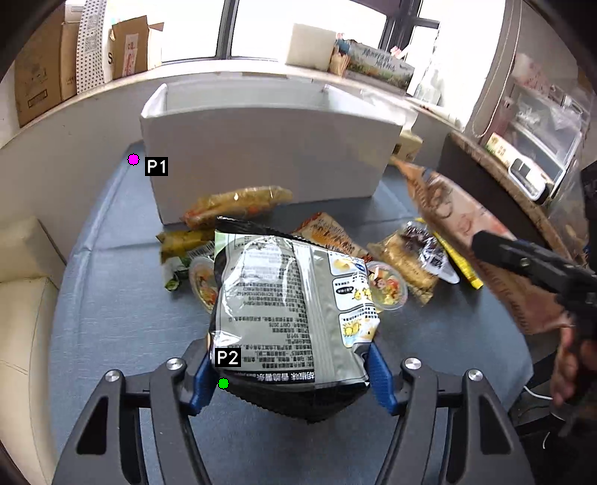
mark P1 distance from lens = 29.3 centimetres
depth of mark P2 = 7.9 centimetres
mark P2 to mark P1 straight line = 39.3 centimetres
